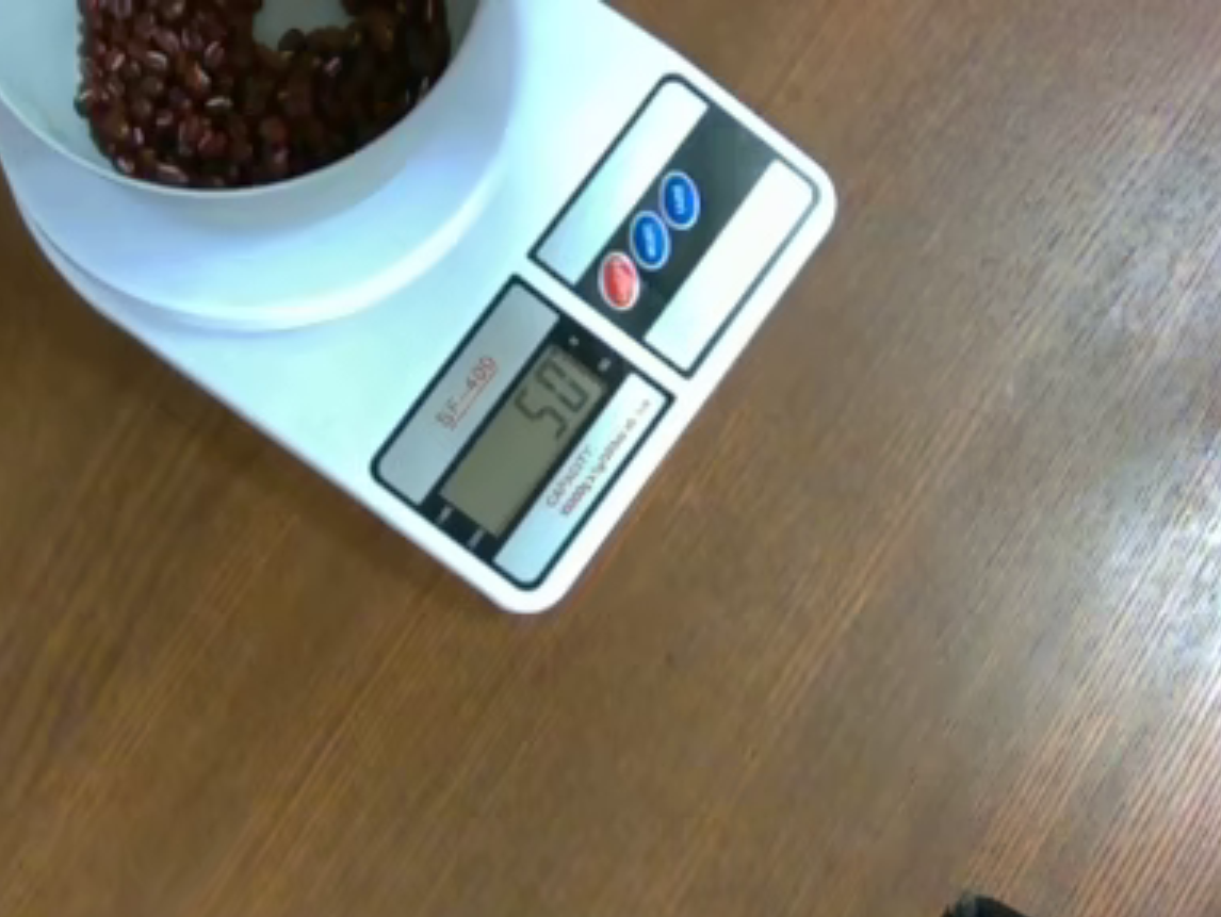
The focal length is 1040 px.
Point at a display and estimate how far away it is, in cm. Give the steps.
Location: (554, 404)
Opposite edges: (467, 517), (583, 364)
Span in the image = √((583 - 467)² + (517 - 364)²) = 192 px
Actual span ≈ 5.3 cm
Depth = focal length × actual span / span in the image = 1040 × 5.3 / 192 = 28.7 cm
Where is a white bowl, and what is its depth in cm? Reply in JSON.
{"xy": [33, 62], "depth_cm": 24.8}
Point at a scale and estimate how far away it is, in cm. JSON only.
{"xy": [474, 314], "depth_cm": 28.1}
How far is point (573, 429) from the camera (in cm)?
28.3
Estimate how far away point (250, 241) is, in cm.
26.5
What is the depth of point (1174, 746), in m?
0.290
